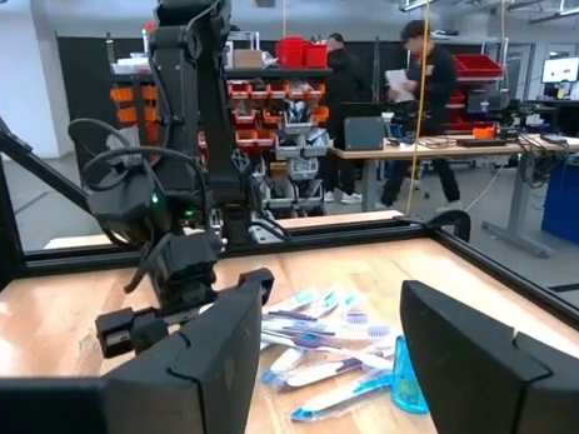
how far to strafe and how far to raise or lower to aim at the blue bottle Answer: 0.09 meters to the right, 0.20 meters down
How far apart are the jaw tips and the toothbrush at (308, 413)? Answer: 0.28 meters
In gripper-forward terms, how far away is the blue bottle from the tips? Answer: 0.19 meters
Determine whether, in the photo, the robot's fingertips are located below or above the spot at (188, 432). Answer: above
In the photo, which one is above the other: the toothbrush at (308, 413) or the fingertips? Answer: the fingertips
